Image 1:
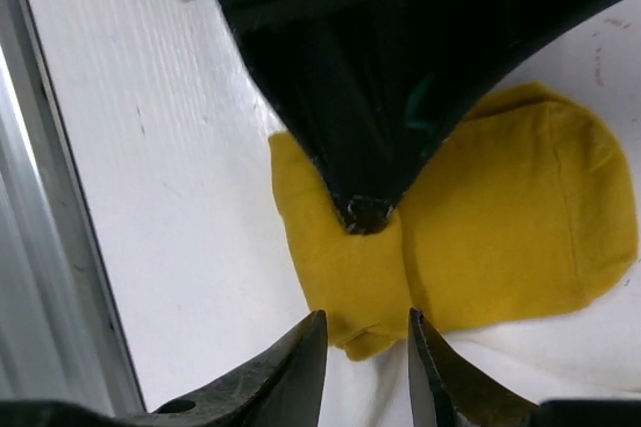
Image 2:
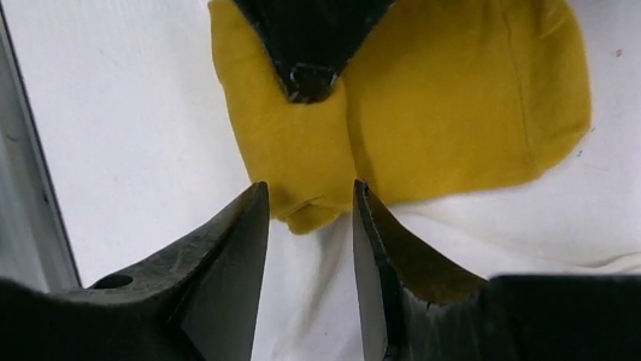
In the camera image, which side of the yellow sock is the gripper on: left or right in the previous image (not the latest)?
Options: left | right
left

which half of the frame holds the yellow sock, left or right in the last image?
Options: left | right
right

